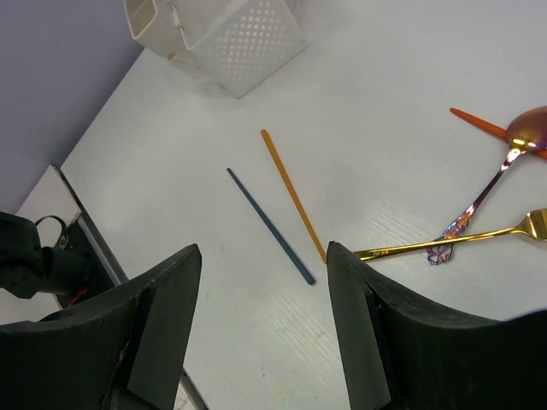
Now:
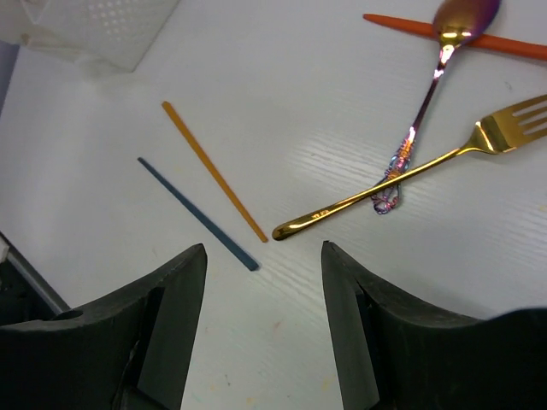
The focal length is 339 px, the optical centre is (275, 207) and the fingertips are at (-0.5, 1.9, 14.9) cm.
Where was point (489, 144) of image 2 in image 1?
[533, 232]
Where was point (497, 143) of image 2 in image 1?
[541, 232]
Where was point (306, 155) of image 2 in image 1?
[377, 203]
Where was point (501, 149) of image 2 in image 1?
[543, 238]
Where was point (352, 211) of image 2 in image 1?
[408, 256]
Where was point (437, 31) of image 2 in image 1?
[509, 136]
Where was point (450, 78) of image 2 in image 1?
[512, 174]
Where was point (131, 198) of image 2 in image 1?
[212, 200]
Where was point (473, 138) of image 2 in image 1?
[523, 224]
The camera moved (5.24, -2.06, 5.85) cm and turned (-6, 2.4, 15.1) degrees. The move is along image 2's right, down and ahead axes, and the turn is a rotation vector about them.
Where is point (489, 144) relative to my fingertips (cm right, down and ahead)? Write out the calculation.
Same point in image 1: (533, 232)
Lens distortion: too large to triangulate
Estimated depth: about 19.0 cm
Right of the camera: about 12.2 cm
Down from the camera: about -3.6 cm
From the fingertips = (right, down, depth) - fingertips = (12.2, -3.6, 19.0) - (-0.5, 1.9, 14.9) = (12.7, -5.5, 4.1) cm
Between the fingers? no
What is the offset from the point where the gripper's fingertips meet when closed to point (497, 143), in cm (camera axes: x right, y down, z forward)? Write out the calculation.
Same point in image 1: (541, 232)
Lens distortion: too large to triangulate
Estimated depth: about 18.8 cm
Right of the camera: about 12.5 cm
Down from the camera: about -3.6 cm
From the fingertips = (right, down, depth) - fingertips = (12.5, -3.6, 18.8) - (-0.5, 1.9, 14.9) = (13.0, -5.5, 3.9) cm
Between the fingers? no
